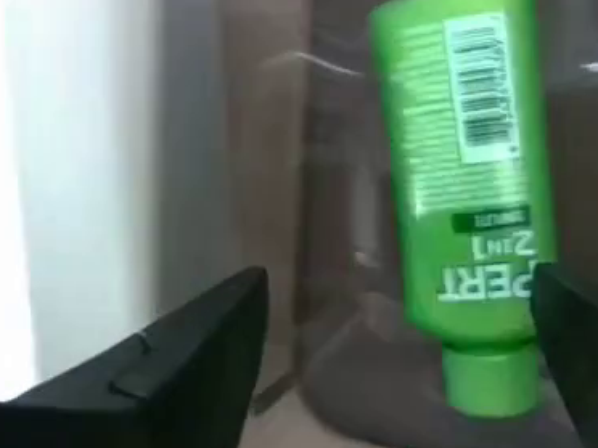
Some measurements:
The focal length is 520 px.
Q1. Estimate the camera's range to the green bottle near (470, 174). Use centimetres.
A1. 11.3 centimetres

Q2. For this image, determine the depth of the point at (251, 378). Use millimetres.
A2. 97 millimetres

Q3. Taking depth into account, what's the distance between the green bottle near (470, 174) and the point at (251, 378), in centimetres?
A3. 6.2 centimetres

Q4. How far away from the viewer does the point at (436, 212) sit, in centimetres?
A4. 11.7 centimetres

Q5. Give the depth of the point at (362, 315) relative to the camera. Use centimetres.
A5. 16.5 centimetres

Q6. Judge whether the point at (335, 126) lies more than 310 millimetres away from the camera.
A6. No

